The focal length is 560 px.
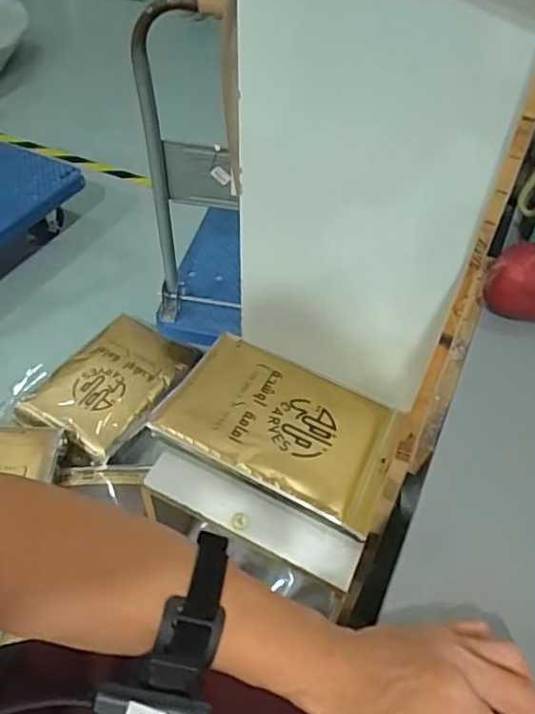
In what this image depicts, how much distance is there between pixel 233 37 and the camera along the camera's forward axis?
2.457 ft

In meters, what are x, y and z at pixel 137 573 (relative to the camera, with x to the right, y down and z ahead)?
(-0.075, 0.124, 0.342)

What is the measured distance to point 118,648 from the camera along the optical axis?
355 millimetres

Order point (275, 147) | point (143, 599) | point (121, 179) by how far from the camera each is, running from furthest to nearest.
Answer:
point (121, 179) > point (275, 147) > point (143, 599)

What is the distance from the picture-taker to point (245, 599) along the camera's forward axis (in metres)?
0.35

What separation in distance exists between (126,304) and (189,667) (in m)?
1.42

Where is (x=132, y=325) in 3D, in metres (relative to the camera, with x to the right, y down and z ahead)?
(-0.324, -0.078, 1.381)

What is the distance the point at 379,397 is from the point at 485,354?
383 mm

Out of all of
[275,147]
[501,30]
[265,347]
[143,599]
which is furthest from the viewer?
[265,347]

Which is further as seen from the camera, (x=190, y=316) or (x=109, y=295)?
(x=109, y=295)

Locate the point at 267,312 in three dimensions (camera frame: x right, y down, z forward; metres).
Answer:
(0.000, -0.083, 1.041)

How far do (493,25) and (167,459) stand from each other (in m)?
0.78

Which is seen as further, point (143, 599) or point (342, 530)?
point (342, 530)

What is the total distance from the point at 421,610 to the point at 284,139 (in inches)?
30.09

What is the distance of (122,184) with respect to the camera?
1896 millimetres

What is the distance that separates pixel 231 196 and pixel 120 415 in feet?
1.75

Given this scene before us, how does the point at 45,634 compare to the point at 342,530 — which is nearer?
the point at 45,634

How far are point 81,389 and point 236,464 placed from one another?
21.74 inches

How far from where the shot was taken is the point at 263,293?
3.422 ft

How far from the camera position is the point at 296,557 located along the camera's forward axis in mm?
833

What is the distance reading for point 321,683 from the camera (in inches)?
13.44

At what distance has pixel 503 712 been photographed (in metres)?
0.34

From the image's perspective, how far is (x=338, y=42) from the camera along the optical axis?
0.77 metres
